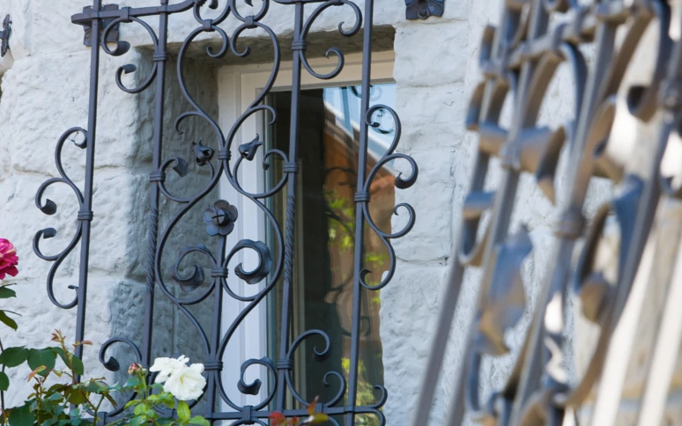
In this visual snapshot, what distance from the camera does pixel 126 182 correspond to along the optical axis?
6.35 m

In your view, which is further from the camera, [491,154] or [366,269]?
[366,269]

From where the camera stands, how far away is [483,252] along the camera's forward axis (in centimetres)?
247

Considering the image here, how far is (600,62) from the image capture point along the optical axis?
216cm

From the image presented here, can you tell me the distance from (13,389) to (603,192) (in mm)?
3559

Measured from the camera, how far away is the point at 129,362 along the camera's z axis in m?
6.23

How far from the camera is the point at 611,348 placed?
6.19ft

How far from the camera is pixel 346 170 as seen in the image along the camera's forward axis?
6.75 meters

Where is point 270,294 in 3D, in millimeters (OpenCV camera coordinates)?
(-194, 226, 6764)

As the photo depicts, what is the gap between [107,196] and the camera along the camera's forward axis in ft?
20.9

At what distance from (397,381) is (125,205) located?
99 cm

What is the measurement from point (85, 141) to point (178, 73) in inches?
11.6

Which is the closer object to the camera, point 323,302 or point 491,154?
point 491,154

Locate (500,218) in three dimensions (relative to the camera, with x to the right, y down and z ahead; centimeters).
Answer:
(15, 1, 236)

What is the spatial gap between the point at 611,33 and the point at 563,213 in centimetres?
22

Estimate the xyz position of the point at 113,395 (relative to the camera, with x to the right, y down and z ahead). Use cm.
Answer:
(-58, 46, 619)

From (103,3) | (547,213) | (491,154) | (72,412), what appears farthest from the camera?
(103,3)

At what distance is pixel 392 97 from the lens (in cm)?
666

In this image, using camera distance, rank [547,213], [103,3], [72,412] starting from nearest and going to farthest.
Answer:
1. [547,213]
2. [72,412]
3. [103,3]

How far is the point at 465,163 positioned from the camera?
17.2 ft

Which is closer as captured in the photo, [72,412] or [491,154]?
[491,154]

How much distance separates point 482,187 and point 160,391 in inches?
110

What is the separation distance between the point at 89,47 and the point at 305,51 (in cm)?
57
